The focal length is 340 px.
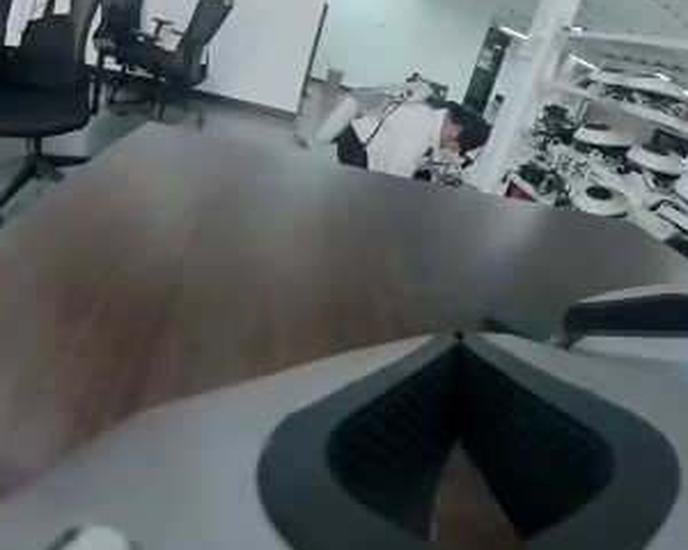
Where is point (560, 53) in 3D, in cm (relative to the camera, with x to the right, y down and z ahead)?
(164.4, -169.0, 195.5)

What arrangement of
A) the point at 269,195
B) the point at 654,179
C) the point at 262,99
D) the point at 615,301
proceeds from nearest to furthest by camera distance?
the point at 615,301 → the point at 269,195 → the point at 654,179 → the point at 262,99

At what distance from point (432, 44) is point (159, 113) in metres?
4.296

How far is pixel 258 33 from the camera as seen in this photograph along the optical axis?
2728 mm

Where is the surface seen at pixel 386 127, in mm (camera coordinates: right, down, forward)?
(171, -667, 1486)

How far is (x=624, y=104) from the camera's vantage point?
1.290 metres

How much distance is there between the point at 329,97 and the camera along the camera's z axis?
4.530 m

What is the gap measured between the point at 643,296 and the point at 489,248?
0.963 feet

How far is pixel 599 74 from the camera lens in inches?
59.12

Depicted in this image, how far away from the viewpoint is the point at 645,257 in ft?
1.814

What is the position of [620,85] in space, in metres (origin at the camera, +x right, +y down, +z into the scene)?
(1.555, -1.021, 1.346)

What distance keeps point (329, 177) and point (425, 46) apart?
5.442 meters

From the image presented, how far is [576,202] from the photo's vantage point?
5.892 feet

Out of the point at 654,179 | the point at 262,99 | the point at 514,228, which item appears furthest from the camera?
the point at 262,99

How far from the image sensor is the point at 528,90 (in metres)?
2.151

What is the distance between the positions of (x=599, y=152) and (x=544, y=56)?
1025 millimetres

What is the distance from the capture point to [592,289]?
0.421 meters

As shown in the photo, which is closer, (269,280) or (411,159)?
(269,280)

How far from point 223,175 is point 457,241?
0.335 metres

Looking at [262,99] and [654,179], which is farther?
[262,99]

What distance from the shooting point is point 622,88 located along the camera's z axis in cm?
136.4

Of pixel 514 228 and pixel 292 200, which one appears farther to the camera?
pixel 514 228

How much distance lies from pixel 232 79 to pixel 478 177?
2500mm
